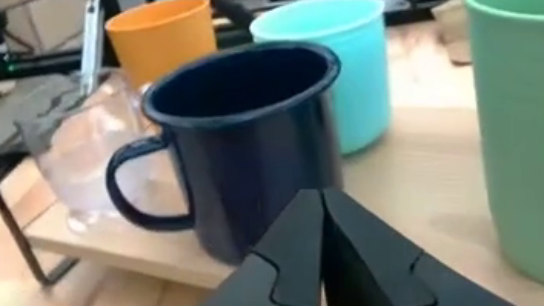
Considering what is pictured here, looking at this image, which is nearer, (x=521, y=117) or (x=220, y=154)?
(x=521, y=117)

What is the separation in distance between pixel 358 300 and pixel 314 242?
0.01 meters

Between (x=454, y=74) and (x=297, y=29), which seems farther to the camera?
(x=454, y=74)

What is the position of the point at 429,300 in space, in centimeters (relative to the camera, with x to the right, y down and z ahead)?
(1.9, 1.8, 6.1)

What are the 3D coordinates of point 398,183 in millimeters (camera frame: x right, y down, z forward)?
(79, 19, 314)

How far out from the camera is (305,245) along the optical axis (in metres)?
0.08

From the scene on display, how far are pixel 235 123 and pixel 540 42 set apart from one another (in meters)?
0.12

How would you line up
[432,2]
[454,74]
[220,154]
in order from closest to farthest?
1. [220,154]
2. [454,74]
3. [432,2]

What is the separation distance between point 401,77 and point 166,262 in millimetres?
359

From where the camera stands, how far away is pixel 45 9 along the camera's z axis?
3.78 m

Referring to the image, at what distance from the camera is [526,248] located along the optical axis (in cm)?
21.5

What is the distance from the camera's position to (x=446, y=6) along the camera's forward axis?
62.1cm

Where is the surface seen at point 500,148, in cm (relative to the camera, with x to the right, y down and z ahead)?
(9.1, -0.2, 19.9)

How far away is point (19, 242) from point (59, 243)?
0.04 m

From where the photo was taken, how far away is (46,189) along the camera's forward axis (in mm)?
473

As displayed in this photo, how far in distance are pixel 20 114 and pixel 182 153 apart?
0.421ft

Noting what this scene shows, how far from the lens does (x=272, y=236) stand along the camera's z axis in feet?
0.26

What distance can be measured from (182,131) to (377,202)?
132 millimetres

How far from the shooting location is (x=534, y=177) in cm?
19.2

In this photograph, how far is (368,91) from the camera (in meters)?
0.31

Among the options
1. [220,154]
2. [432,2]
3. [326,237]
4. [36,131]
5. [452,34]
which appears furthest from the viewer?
[432,2]

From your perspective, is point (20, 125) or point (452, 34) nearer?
point (20, 125)

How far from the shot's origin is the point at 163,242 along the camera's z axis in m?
0.30
